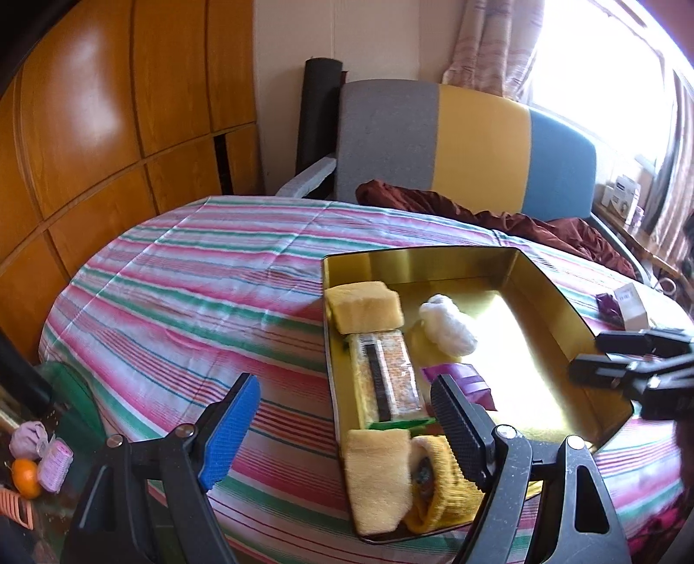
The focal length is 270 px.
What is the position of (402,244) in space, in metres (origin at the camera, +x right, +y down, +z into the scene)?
(0.090, -0.093, 0.405)

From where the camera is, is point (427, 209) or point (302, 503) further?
point (427, 209)

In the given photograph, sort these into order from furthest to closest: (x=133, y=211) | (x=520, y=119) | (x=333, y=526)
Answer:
(x=520, y=119), (x=133, y=211), (x=333, y=526)

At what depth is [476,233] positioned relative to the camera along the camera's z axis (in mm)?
444

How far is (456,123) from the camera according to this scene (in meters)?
0.745

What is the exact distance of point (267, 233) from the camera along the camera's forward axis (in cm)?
44.4

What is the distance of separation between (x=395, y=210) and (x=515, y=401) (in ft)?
1.363

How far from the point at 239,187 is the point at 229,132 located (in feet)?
0.902

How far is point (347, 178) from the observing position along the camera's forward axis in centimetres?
95.9

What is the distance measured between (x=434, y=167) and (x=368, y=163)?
0.827 ft

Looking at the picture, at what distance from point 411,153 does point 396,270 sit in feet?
2.481

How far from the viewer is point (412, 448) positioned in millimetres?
141

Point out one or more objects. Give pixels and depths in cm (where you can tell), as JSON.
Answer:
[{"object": "white wad", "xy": [449, 323], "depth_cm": 23.6}, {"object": "packaged bar", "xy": [386, 378], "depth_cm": 20.8}, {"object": "orange", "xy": [26, 477]}, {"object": "yellow folded cloth", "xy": [438, 490], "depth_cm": 10.7}, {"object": "striped chair", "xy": [473, 139], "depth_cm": 75.4}, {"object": "gold tin tray", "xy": [560, 300], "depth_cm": 23.9}]

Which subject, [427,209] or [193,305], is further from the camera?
[427,209]

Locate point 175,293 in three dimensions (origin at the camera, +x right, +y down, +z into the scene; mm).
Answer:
(-243, -14, 328)

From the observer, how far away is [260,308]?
0.306 m

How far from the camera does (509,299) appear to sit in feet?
1.006

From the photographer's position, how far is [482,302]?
0.997 feet
